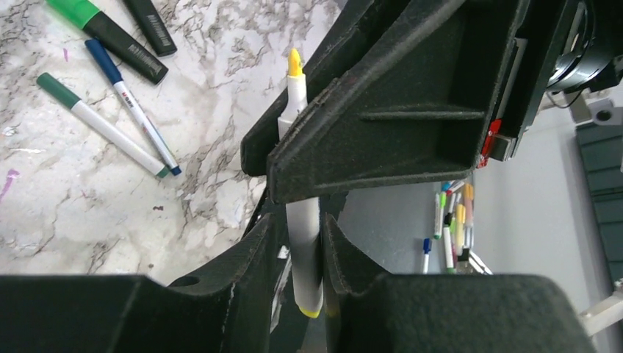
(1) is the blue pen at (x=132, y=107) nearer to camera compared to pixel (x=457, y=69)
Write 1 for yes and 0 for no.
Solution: 0
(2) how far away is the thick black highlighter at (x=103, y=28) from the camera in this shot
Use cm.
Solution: 28.9
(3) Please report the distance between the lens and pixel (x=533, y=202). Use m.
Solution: 2.293
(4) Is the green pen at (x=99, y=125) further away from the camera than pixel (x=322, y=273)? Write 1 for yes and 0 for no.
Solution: 1
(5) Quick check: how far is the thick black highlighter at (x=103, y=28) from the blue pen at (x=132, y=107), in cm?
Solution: 7.4
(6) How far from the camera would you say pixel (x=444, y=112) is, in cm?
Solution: 11.0
